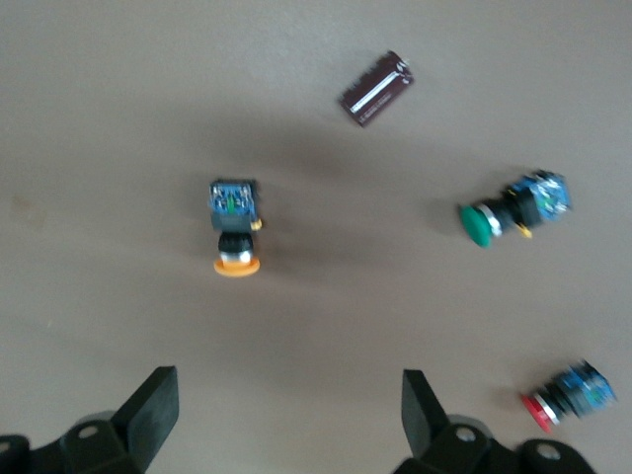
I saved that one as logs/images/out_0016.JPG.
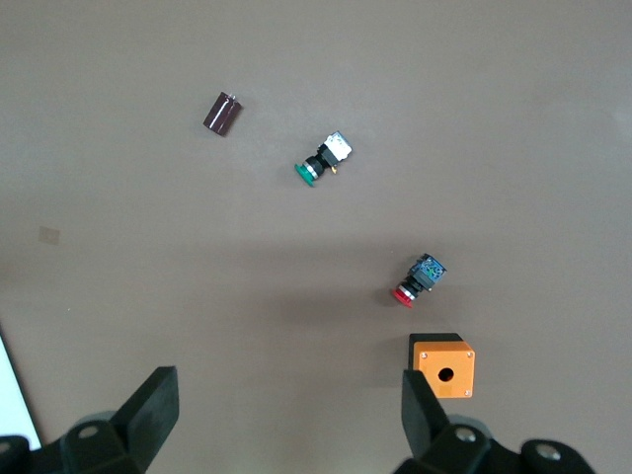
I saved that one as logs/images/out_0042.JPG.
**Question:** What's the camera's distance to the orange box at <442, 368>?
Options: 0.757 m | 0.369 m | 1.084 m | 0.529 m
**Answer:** 0.529 m

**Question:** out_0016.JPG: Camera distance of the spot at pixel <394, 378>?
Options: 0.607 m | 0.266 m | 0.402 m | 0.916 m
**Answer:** 0.402 m

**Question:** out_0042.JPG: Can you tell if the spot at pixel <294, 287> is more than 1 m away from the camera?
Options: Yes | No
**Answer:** No

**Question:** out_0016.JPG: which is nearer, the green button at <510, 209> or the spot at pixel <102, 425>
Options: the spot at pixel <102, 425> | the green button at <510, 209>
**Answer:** the spot at pixel <102, 425>

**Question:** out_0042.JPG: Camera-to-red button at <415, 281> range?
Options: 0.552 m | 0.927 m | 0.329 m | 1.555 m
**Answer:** 0.552 m

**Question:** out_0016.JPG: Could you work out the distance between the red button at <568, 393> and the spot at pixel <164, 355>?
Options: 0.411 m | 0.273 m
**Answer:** 0.411 m

